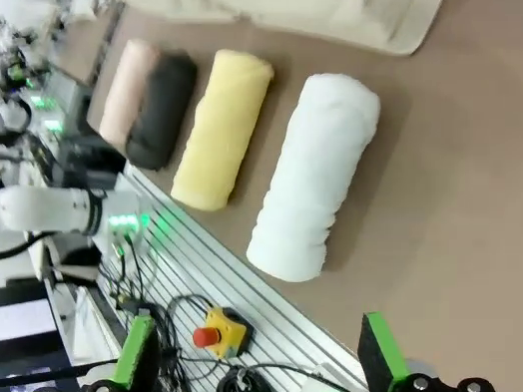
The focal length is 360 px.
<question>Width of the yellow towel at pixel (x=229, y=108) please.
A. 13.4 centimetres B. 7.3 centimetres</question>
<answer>B.</answer>
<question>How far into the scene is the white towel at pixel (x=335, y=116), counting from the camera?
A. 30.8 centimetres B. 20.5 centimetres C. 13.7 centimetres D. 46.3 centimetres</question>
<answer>A.</answer>
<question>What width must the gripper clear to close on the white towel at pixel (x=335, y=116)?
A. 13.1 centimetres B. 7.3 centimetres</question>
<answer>B.</answer>
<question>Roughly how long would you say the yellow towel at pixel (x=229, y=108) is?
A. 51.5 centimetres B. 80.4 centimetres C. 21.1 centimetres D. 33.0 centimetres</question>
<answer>C.</answer>
